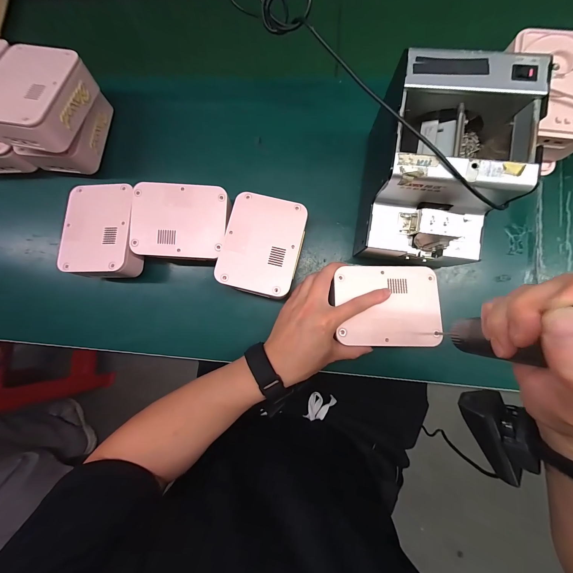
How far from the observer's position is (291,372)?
296 millimetres

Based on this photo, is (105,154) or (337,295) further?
(105,154)

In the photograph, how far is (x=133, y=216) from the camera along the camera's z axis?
1.147ft

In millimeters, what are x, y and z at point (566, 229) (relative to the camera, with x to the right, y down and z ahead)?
(380, -79, 362)

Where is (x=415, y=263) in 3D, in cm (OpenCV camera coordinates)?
(15.7, -2.9, 32.2)

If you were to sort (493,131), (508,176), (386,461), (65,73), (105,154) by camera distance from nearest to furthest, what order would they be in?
(508,176) → (493,131) → (65,73) → (105,154) → (386,461)

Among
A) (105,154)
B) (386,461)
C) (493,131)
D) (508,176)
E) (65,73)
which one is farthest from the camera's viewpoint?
(386,461)

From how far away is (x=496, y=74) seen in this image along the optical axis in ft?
0.756

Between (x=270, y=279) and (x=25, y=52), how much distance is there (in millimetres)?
425

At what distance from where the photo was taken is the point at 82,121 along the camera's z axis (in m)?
0.348

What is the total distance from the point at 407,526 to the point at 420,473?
7.61 inches

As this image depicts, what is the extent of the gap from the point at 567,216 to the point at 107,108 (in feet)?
2.260

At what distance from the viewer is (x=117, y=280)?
15.81 inches

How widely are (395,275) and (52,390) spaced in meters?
1.221

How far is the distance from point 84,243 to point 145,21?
2.371 feet

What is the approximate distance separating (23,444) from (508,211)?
5.561 ft

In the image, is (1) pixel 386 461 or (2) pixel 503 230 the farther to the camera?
(1) pixel 386 461

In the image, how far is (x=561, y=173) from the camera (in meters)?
0.364

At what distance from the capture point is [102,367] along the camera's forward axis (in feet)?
3.465

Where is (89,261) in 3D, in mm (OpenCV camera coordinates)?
(-277, -36, 361)

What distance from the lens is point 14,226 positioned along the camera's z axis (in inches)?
28.64

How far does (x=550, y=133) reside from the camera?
0.947 feet

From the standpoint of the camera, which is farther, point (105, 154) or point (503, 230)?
point (105, 154)
